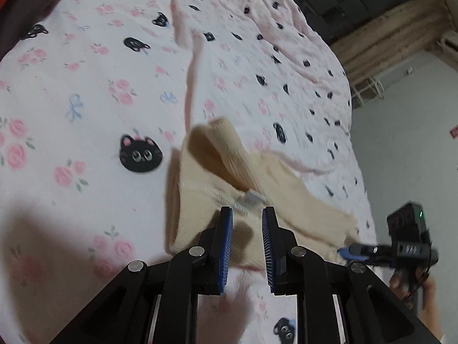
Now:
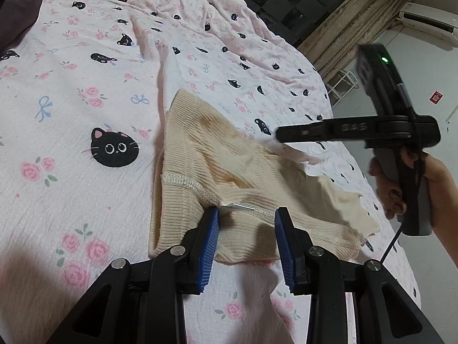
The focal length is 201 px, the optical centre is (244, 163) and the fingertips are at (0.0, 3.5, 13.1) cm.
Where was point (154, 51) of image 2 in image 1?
[189, 41]
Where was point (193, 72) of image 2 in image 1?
[224, 64]
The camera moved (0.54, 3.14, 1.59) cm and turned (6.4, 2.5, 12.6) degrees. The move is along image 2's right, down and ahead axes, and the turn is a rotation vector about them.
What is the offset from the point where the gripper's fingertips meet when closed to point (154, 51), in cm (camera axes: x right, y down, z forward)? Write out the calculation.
Match in image 1: (189, 41)
Lens distortion: too large to triangulate
Depth by eye ≈ 21.7 cm
Right of the camera ≈ -11.9 cm
Down from the camera ≈ -14.7 cm
From the fingertips = (right, down, depth) - fingertips = (-11.9, -14.7, 21.7) - (0.0, 3.5, 13.1) = (-11.9, -18.2, 8.6) cm
Between the fingers? no
